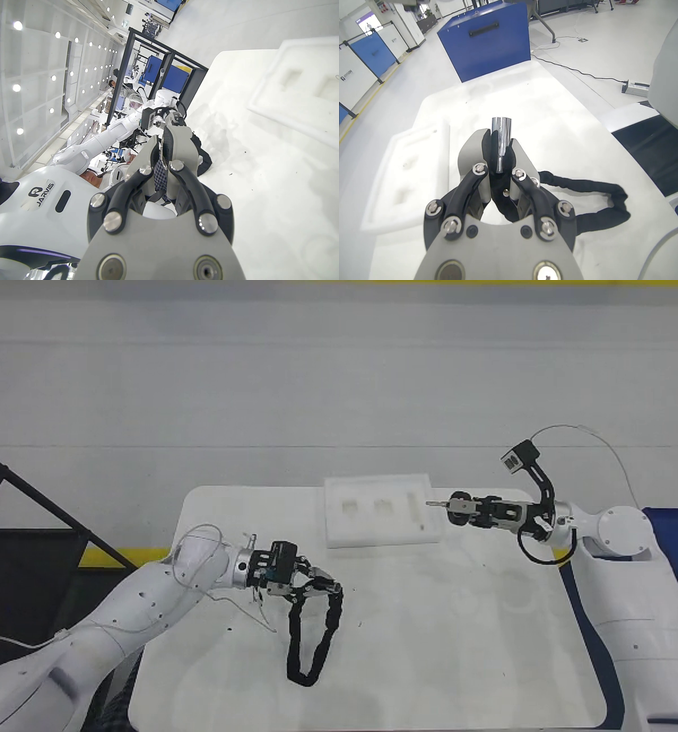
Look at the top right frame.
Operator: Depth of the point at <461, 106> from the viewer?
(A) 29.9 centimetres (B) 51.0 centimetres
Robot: (B)
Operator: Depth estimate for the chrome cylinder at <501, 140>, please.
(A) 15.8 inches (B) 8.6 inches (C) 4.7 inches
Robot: (C)
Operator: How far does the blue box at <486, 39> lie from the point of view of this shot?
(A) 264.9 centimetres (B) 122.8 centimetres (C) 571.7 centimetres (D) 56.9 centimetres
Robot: (D)
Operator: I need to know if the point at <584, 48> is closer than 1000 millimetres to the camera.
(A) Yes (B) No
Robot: (B)
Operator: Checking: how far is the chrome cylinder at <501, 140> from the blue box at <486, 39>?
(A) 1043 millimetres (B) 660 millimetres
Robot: (B)
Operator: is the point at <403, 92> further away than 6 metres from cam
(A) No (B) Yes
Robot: (A)
